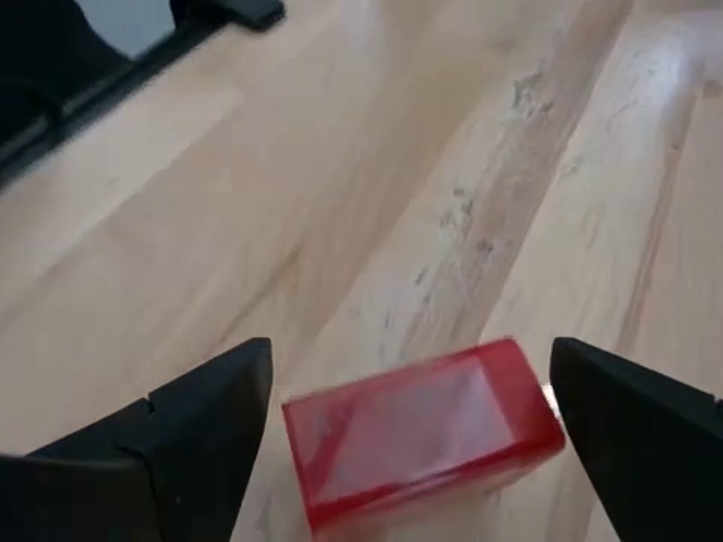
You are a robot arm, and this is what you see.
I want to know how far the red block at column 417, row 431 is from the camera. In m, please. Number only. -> 0.097
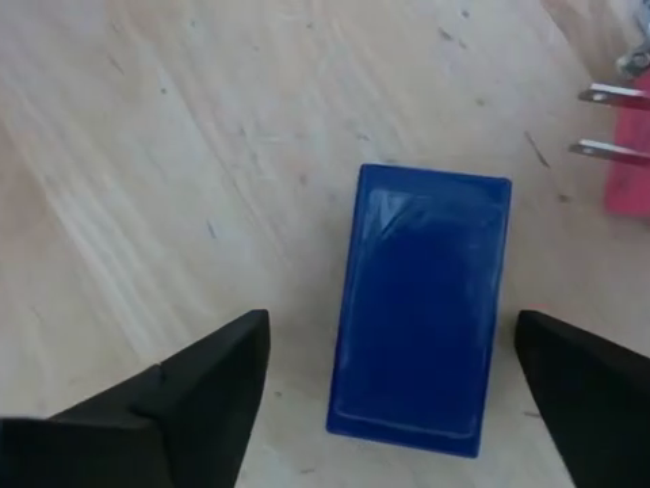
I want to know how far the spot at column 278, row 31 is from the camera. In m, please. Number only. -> 0.107
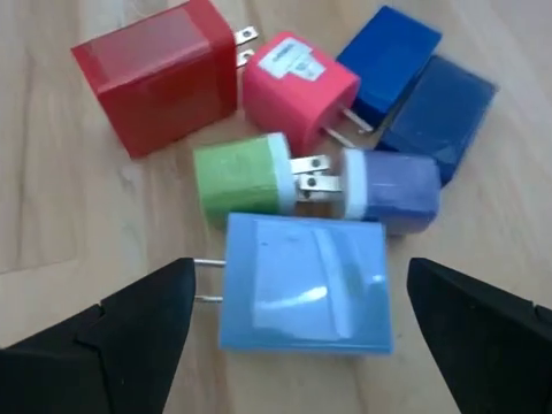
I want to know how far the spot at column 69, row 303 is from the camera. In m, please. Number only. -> 0.135
